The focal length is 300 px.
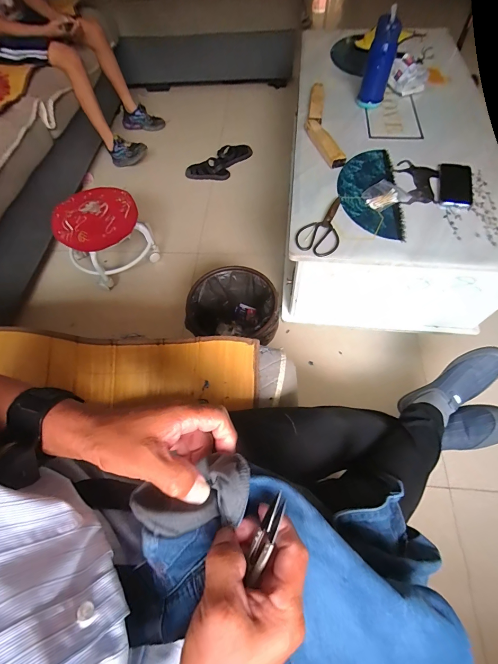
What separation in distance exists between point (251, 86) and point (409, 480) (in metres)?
2.24

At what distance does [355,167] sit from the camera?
0.84m

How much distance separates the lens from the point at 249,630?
0.20 m

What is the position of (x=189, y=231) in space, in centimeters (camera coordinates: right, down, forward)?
(-27.7, -47.0, 137.9)

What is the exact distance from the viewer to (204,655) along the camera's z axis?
196mm

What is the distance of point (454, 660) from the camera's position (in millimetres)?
303

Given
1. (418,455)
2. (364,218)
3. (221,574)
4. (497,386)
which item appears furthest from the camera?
(497,386)

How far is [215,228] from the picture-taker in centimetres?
148.5

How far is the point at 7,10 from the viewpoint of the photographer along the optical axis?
1.15 meters

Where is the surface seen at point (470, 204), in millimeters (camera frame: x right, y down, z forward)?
(555, -321, 743)

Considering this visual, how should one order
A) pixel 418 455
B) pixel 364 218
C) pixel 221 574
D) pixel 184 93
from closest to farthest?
1. pixel 221 574
2. pixel 418 455
3. pixel 364 218
4. pixel 184 93

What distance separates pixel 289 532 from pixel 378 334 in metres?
0.87

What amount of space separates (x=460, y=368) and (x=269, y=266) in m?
0.71

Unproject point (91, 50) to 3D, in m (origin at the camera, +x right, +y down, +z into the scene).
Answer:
(-0.727, -1.298, 1.365)

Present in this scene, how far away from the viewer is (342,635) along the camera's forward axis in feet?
0.98

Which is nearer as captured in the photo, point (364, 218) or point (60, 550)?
point (60, 550)

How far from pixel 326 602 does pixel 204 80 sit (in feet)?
7.88

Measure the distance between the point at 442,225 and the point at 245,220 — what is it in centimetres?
94.1

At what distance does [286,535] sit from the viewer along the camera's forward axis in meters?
0.25

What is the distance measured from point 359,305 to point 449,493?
22.27 inches

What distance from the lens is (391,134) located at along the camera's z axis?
0.92m

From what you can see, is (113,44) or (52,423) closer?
(52,423)

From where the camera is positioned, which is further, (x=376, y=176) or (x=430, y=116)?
(x=430, y=116)
